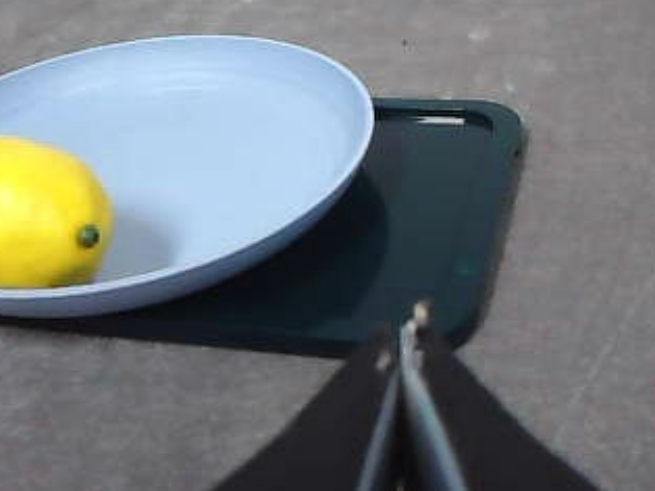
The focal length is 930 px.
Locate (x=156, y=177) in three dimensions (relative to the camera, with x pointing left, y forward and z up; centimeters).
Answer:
(7.2, 40.1, 2.9)

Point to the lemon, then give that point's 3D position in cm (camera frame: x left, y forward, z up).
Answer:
(7, 213), at (10.2, 31.1, 1.1)

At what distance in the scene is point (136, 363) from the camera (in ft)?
1.046

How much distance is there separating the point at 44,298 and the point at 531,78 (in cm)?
26.0

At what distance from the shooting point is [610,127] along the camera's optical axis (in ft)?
1.336

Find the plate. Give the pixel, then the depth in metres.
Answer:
[219, 142], 0.415 metres

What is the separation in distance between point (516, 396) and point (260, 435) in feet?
0.257

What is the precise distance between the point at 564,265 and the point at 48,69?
0.260 meters

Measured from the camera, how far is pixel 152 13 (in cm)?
57.4

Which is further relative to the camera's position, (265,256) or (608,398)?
(265,256)

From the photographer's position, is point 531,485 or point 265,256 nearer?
point 531,485

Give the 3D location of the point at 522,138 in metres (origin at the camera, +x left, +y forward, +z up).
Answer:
(-0.087, 0.409, 0.047)

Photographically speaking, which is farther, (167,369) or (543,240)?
(543,240)

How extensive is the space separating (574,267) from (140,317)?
0.153m

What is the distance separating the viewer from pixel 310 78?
414 mm

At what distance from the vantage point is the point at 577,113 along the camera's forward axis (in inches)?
16.57

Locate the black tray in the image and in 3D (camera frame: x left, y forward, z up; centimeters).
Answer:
(414, 221), at (-3.4, 36.0, 0.9)

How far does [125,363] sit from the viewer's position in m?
0.319

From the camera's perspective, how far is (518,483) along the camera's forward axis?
8.7 cm

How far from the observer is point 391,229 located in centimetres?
35.8
